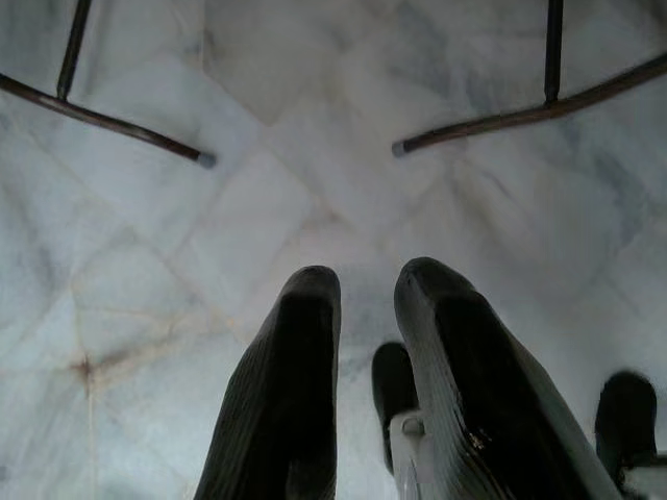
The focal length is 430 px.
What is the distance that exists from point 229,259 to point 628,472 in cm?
63.8

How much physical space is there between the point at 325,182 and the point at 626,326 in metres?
0.523

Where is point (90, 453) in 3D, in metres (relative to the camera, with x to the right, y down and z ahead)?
(-0.401, 0.328, 0.680)

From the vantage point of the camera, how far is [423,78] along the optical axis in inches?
29.65

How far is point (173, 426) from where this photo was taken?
67.1cm

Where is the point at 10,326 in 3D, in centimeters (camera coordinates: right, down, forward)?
(-57.0, 13.0, 73.0)

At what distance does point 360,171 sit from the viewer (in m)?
0.714

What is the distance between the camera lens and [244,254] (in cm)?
70.7

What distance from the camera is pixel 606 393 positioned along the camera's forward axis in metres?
0.622

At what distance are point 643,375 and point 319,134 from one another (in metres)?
0.637

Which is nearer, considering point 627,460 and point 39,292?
point 627,460

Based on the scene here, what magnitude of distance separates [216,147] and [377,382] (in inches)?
19.29

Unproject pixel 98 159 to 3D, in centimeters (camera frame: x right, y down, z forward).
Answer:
(-44.7, -17.4, 78.3)

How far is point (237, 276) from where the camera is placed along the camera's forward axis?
2.301ft

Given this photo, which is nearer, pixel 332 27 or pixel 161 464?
pixel 161 464

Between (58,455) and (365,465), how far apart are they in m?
0.501

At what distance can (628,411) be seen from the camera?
59.4 cm

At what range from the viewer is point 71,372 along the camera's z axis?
704 millimetres

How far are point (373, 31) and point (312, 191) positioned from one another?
1.148 ft

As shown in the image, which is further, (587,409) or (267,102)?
(267,102)

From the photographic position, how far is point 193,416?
67.1cm
